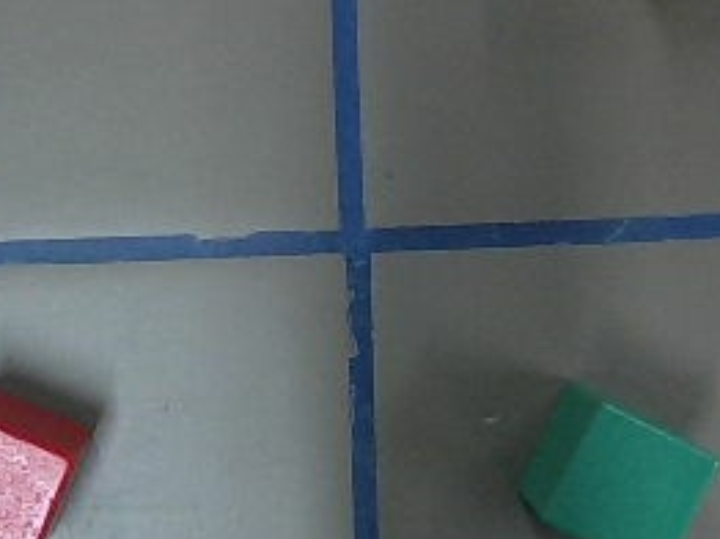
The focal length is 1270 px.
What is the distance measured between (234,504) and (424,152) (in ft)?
0.527

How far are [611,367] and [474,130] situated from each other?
0.109m

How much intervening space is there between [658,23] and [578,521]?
0.194 m

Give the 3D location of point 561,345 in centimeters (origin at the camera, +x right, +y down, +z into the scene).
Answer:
(8.0, 3.0, 51.8)

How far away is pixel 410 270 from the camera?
51.0 cm

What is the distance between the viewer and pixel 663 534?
1.578 ft

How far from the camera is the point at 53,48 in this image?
1.609ft

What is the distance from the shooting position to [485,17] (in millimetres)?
503

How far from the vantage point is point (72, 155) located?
495mm

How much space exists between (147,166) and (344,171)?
7.8 cm

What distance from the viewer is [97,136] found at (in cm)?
49.5

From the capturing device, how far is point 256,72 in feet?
1.633

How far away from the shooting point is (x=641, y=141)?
20.18 inches

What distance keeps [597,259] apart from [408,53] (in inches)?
4.37

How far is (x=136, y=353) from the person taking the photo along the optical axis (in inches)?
19.88

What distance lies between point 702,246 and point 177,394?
21.7cm

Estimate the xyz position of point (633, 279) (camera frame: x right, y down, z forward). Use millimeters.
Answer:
(108, 4, 517)

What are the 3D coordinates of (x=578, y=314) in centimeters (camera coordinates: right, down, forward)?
(8.6, 1.8, 51.7)
